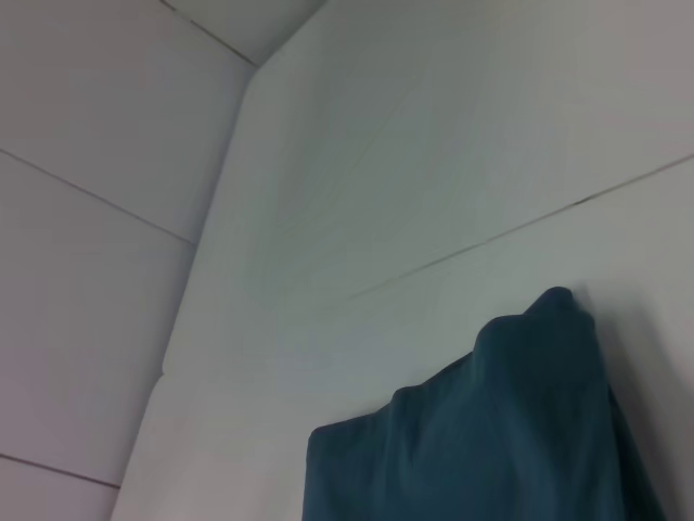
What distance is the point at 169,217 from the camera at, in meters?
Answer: 1.075 meters.
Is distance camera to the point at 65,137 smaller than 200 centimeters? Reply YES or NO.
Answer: YES.
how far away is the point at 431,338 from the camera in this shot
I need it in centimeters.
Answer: 50.2 centimeters.
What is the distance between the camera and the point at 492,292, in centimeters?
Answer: 46.9 centimeters.
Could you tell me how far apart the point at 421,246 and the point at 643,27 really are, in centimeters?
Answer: 23.2 centimeters.
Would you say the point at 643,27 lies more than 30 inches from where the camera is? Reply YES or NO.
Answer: NO.
